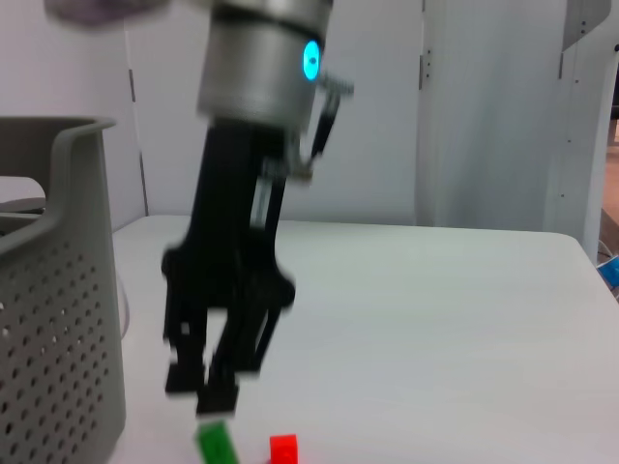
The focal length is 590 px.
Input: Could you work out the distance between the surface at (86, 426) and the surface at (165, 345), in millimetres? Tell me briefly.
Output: About 169mm.
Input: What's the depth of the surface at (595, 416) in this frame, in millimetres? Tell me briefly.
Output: 377mm or so.
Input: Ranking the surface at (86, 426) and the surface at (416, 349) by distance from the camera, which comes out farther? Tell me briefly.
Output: Probably the surface at (416, 349).
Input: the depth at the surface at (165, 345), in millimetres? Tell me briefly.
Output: Roughly 478mm.
